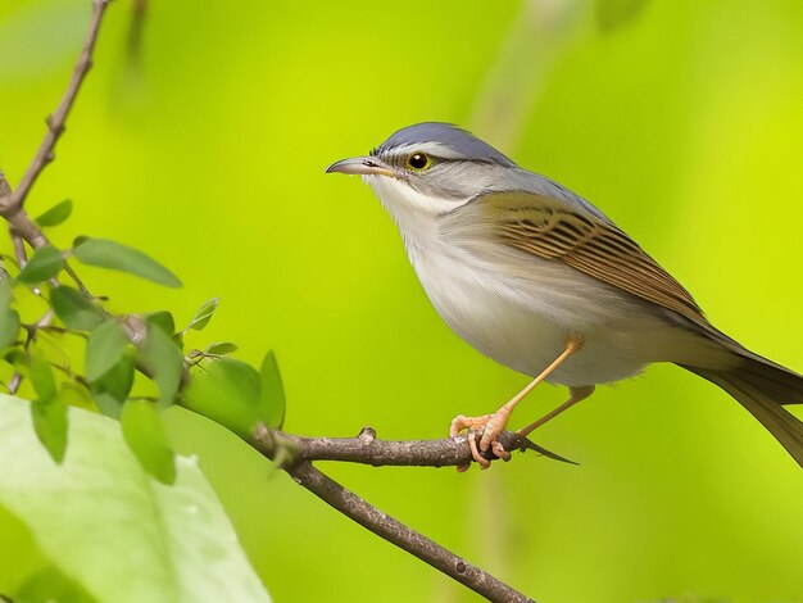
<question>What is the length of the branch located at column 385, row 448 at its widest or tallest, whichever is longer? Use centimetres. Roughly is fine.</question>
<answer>7 cm</answer>
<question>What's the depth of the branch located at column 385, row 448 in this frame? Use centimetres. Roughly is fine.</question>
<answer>42 cm</answer>
